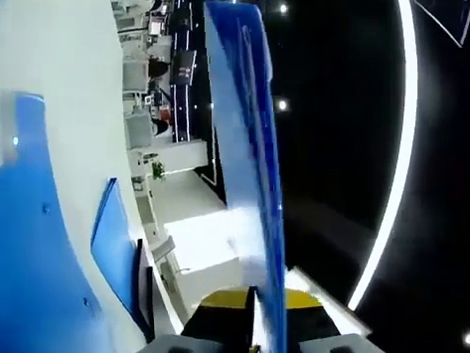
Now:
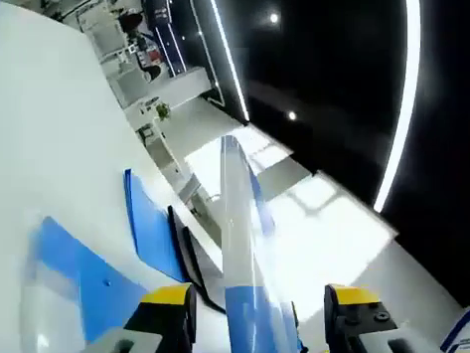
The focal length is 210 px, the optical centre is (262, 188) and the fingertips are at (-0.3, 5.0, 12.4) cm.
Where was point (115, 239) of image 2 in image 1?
[77, 202]
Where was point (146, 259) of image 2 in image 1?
[98, 262]
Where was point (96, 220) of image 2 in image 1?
[71, 174]
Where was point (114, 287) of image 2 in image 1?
[48, 219]
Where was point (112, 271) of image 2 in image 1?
[57, 208]
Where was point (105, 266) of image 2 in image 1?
[54, 197]
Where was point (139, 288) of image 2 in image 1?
[77, 268]
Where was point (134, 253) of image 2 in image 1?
[88, 239]
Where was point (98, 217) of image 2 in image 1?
[74, 175]
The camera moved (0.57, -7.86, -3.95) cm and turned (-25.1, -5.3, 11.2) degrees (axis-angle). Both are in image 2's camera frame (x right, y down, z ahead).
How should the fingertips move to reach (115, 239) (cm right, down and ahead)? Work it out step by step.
In image 1: (77, 202)
Lens distortion: too large to triangulate
Depth ≈ 23.5 cm
Right of the camera ≈ -20.5 cm
Down from the camera ≈ 7.0 cm
From the fingertips = (right, down, depth) - fingertips = (-20.5, 7.0, 23.5) - (-0.3, 5.0, 12.4) = (-20.2, 2.0, 11.1) cm
Would closing now pinch that exact spot? no
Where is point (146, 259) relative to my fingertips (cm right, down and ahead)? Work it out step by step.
In image 1: (98, 262)
Lens distortion: too large to triangulate
Depth ≈ 29.1 cm
Right of the camera ≈ -18.9 cm
Down from the camera ≈ 11.5 cm
From the fingertips = (right, down, depth) - fingertips = (-18.9, 11.5, 29.1) - (-0.3, 5.0, 12.4) = (-18.6, 6.5, 16.7) cm
Would closing now pinch that exact spot? no
